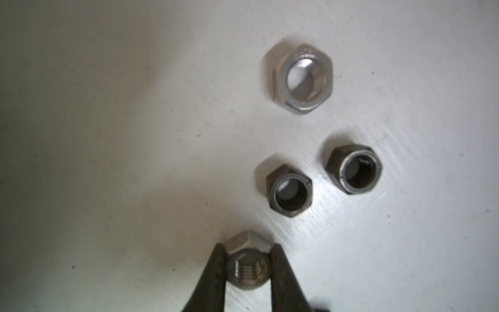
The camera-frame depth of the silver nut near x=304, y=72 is 7.9 cm.
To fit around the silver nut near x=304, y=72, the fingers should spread 2.4 cm.
